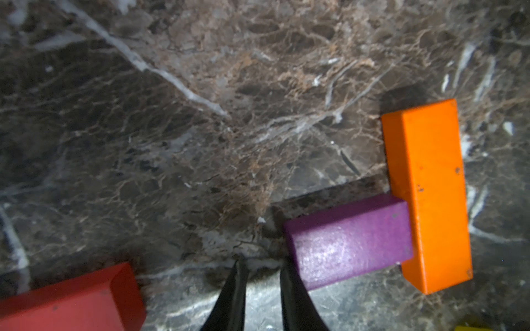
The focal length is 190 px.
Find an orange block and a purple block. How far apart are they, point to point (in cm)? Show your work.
Orange block: pixel (420, 131), depth ≈ 8.5 cm
Purple block: pixel (352, 239), depth ≈ 8.7 cm
Offset across the image ≈ 5.6 cm
Depth offset = 8.7 − 8.5 = 0.2 cm
Straight-line distance = √(offset across the image² + depth offset²) = √(5.6² + 0.2²) = 5.6 cm
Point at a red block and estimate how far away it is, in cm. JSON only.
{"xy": [94, 301], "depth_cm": 7.5}
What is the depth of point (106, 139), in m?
0.08
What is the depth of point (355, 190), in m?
0.10
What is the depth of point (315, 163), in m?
0.10
